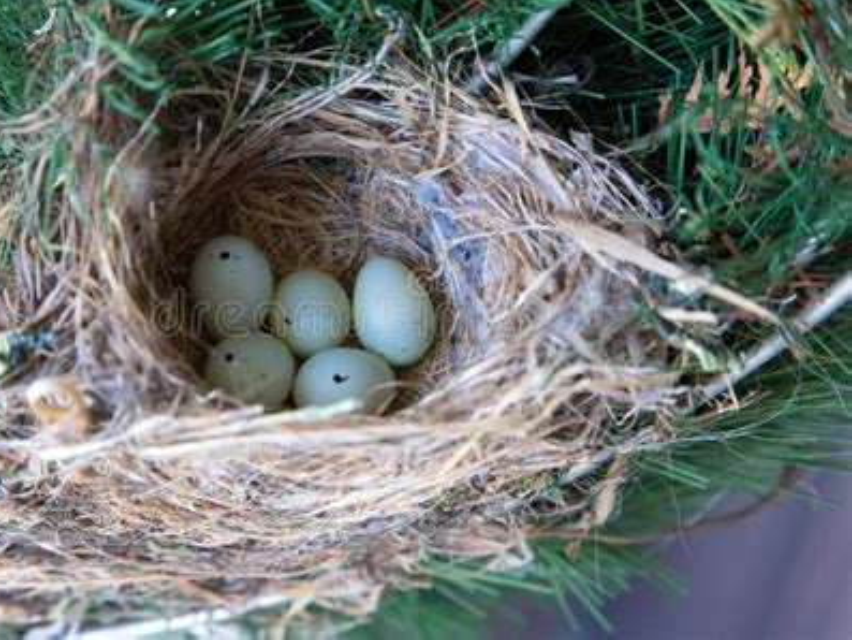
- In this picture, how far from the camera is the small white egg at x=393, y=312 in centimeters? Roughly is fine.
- 24 centimetres.
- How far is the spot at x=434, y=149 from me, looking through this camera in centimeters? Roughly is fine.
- 24 centimetres.
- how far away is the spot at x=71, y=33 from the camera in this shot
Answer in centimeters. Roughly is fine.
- 22 centimetres.
